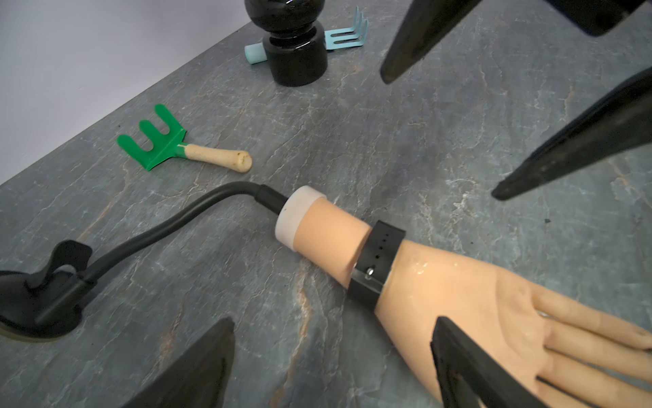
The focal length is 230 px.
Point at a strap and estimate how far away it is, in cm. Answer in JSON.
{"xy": [372, 268], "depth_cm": 13.9}
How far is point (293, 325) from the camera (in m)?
0.179
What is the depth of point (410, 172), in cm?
24.1
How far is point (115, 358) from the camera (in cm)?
18.3
